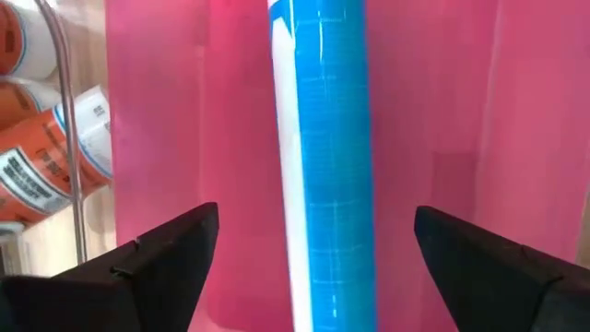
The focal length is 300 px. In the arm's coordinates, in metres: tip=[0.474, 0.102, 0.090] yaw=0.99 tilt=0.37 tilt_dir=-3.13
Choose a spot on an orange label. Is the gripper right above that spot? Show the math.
Orange label: at (17, 51)
Going straight down, the gripper lands at: (340, 194)
Offset right in the image ≈ -0.190 m
Offset up in the image ≈ 0.087 m
Image right, in the arm's axes = (cos(yaw), sin(yaw)) = (cos(0.99), sin(0.99)) = (0.549, 0.836)
Image up, in the arm's axes = (-sin(yaw), cos(yaw)) = (-0.836, 0.549)
Move = offset right · image right + offset up · image up = -0.190 · (0.549, 0.836) + 0.087 · (-0.836, 0.549) = (-0.177, -0.111) m
Goal = tip + move = (0.474, 0.102) + (-0.177, -0.111) = (0.297, -0.009) m
Distance to move = √((-0.177)² + (-0.111)²) = 0.209 m
Lined up (within 0.02 m)? 0.209 ≥ 0.02, so no
